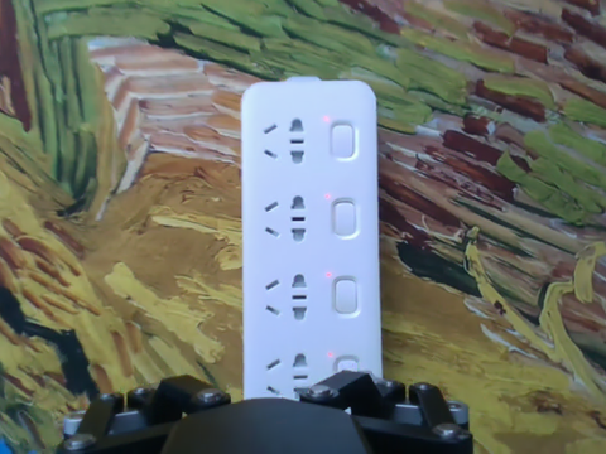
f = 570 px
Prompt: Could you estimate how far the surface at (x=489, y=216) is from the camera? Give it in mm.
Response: 341 millimeters.

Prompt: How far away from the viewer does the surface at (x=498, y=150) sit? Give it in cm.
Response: 34.2 centimeters.

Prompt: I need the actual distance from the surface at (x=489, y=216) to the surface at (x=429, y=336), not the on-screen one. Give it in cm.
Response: 7.8 centimeters.

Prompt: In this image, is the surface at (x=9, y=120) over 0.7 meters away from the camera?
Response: No.

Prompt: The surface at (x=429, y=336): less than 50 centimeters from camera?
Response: Yes.

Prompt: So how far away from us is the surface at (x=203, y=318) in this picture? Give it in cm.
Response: 32.8 centimeters.

